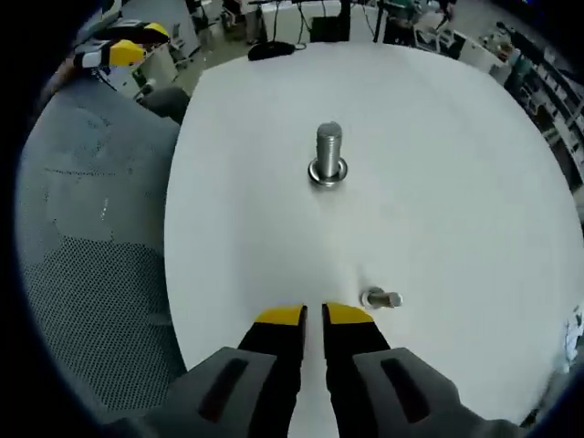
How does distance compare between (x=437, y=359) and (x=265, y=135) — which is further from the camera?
(x=265, y=135)

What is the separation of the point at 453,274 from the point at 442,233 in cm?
4.5

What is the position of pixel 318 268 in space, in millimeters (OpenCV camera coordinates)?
(10, 42, 161)

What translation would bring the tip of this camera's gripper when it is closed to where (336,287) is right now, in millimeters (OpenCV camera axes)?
(14, 3, 27)

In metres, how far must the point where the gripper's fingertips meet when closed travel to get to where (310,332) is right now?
0.043

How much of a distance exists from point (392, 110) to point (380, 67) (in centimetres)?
17.5

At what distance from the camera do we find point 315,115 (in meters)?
0.229

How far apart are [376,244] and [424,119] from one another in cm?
21.8

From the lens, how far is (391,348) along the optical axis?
129 mm

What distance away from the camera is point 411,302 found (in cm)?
14.3

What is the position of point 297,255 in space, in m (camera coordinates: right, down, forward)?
(-0.007, 0.031, 0.166)

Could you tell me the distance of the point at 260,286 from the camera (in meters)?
0.158

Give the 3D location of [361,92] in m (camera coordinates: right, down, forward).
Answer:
(0.088, -0.199, 0.248)

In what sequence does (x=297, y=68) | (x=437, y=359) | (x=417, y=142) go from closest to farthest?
(x=437, y=359) → (x=417, y=142) → (x=297, y=68)

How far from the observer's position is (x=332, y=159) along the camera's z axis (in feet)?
0.499

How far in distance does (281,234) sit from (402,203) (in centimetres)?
12.3

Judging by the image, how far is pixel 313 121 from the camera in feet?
0.736

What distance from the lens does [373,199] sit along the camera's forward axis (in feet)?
0.594

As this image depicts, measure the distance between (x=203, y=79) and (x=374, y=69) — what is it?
15.00 inches

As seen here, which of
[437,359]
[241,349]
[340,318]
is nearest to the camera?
[241,349]

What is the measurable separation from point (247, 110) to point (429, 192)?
26.6 cm

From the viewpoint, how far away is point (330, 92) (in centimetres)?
24.9

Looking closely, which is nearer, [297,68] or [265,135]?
[265,135]

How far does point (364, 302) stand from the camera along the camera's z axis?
14.4 cm

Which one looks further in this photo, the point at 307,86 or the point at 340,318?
the point at 307,86

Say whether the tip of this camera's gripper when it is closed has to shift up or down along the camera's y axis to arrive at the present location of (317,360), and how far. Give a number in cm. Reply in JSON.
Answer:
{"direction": "down", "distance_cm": 6.5}

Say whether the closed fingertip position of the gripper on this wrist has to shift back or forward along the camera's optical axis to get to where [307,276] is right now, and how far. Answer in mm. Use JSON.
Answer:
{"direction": "forward", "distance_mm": 32}
